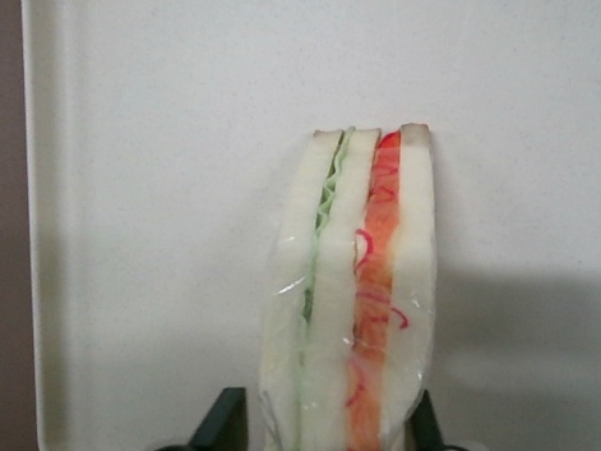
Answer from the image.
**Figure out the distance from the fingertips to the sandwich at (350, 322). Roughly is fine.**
Approx. 4 centimetres

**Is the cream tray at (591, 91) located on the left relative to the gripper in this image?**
No

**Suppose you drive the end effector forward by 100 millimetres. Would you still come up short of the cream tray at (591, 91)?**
No

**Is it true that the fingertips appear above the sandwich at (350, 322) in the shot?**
No

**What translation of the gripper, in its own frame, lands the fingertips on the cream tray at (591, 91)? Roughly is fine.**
Right: 10 centimetres; up: 11 centimetres; forward: 5 centimetres

